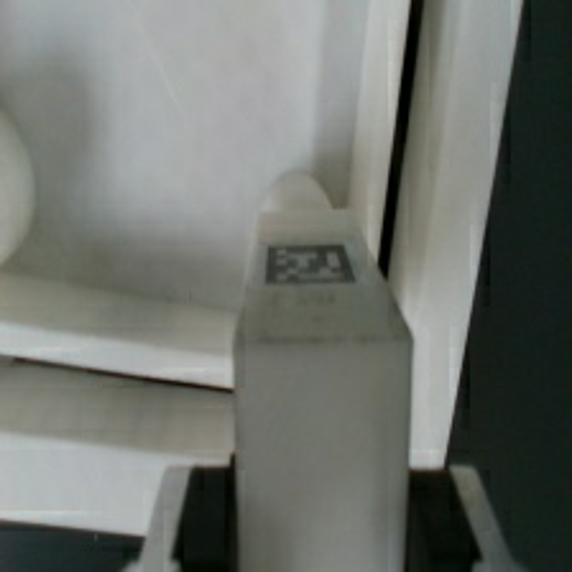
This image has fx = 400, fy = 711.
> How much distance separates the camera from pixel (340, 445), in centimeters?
6.9 cm
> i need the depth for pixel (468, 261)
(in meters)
0.141 m
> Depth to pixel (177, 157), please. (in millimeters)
150 mm
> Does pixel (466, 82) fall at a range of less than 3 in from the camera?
nope
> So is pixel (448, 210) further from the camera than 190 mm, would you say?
nope
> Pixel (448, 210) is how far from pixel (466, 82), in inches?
0.9 in
